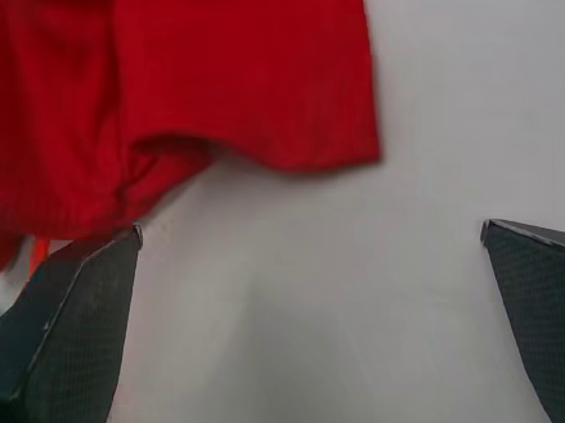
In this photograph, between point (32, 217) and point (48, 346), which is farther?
point (32, 217)

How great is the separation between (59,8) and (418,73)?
107 millimetres

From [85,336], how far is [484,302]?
0.077m

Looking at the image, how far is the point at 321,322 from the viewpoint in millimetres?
121

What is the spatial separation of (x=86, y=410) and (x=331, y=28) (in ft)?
0.358

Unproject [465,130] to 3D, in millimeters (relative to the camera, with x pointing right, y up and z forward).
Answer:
(42, 19, 119)

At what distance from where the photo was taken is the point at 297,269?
0.128 metres

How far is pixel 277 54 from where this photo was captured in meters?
0.138

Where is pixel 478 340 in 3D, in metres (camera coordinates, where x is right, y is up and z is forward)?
(0.039, -0.026, 0.104)

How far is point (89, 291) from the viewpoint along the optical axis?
0.072 m

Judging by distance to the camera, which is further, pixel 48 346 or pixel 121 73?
pixel 121 73

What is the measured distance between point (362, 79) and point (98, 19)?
0.276ft

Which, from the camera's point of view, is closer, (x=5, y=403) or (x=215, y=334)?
(x=5, y=403)

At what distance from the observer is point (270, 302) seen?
129mm

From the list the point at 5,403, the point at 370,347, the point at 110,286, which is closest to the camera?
the point at 5,403

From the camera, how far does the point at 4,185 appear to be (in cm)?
12.4

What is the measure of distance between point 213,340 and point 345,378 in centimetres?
3.8

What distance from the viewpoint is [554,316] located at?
0.079 meters

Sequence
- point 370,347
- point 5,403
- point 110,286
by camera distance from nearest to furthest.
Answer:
point 5,403 → point 110,286 → point 370,347

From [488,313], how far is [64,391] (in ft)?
0.264

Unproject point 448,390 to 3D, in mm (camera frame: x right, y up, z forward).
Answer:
(33, -36, 104)

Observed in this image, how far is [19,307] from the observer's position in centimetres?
6.4

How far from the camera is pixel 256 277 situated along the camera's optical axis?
0.436 feet
